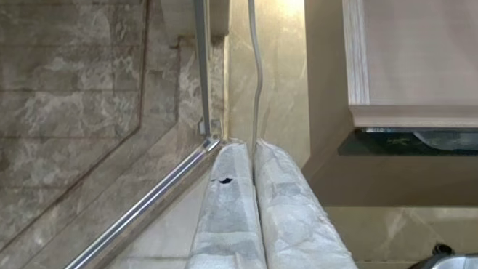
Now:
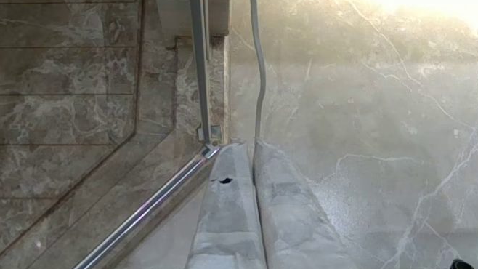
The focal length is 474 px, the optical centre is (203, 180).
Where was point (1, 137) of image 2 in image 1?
[13, 130]
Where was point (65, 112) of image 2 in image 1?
[74, 107]
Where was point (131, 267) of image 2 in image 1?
[136, 253]
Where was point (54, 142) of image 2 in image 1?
[63, 135]
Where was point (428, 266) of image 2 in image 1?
[415, 253]
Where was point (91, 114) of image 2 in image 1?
[99, 109]
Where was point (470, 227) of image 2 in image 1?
[455, 217]
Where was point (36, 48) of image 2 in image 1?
[46, 46]
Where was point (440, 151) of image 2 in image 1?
hidden
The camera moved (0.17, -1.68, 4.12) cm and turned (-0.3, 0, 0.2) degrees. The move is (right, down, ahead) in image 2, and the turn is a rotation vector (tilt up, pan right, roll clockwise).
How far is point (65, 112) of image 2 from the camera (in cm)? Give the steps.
Match in image 1: (74, 107)
Lens distortion: small
With the camera's turn undone = (74, 107) rotated by (0.3, 0, -0.2) degrees = (74, 105)
Shift in x = 74 - 65 = 9 px, too small to triangulate
Depth by eye ≈ 71.2 cm
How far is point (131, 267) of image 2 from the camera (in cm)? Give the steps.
Match in image 1: (136, 253)
Lens distortion: small
With the camera's turn undone = (136, 253) rotated by (0.3, 0, -0.2) degrees = (136, 251)
Shift in y = 251 - 267 = -16 px
Pixels from centre = 251 - 180 = 71 px
Depth = (focal length * move down - pixels from centre * move ahead) / shift = (474 * (-1.68) - 71 * 4.12) / (-16) = (-796.32 - 292.52) / (-16) = -1088.84 / (-16) = 68.1 cm
